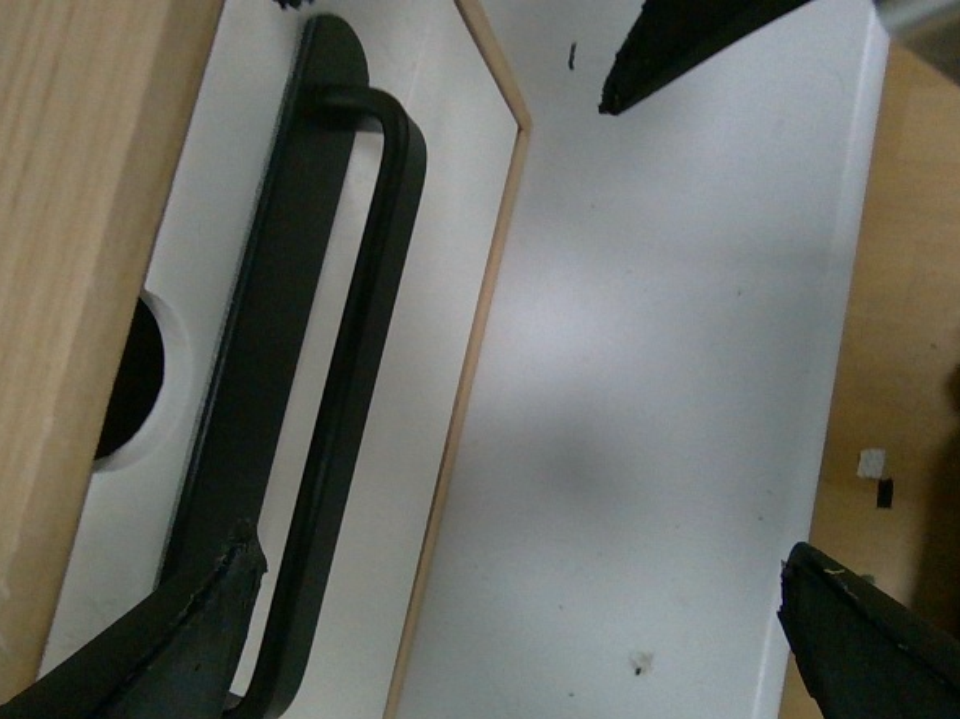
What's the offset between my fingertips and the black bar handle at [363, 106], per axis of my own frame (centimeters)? 3.3 cm to the left, 5.1 cm up, 11.4 cm forward.
